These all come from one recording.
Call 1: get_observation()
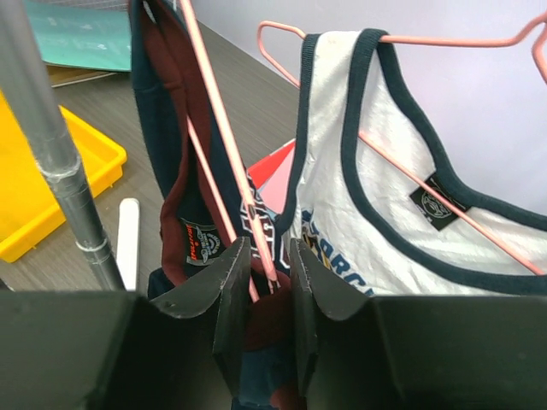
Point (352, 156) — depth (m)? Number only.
0.29
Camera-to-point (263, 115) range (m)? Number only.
0.76
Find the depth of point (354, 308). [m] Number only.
0.07
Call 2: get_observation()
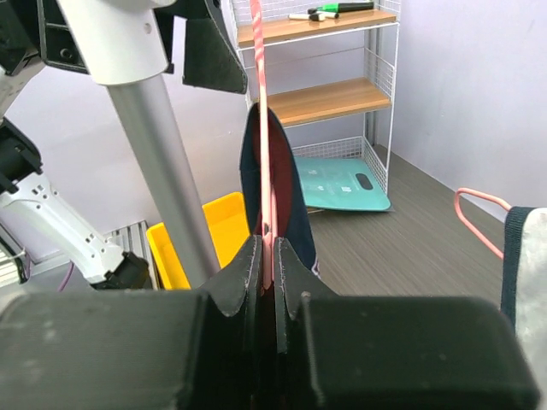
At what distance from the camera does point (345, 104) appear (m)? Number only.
0.72
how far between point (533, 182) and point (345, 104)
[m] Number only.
0.40
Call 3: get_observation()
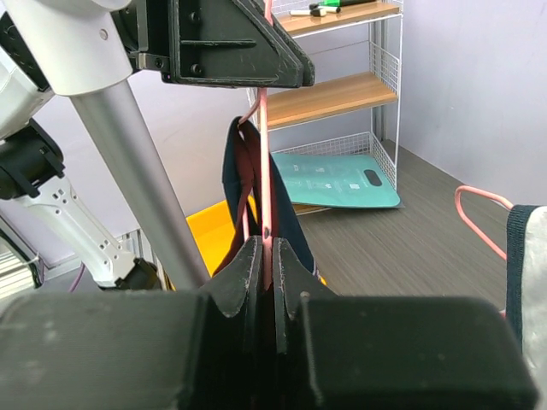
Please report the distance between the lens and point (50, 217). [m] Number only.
0.49
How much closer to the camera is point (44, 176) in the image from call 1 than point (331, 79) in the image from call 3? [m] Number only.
0.65
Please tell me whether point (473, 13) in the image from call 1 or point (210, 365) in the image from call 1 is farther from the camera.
point (473, 13) in the image from call 1
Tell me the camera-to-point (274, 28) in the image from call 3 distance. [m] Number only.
0.20
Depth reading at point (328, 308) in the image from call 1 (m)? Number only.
0.07
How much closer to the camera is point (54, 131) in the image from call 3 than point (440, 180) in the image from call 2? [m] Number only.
0.14
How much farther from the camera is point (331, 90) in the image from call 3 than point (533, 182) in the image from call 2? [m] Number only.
0.12
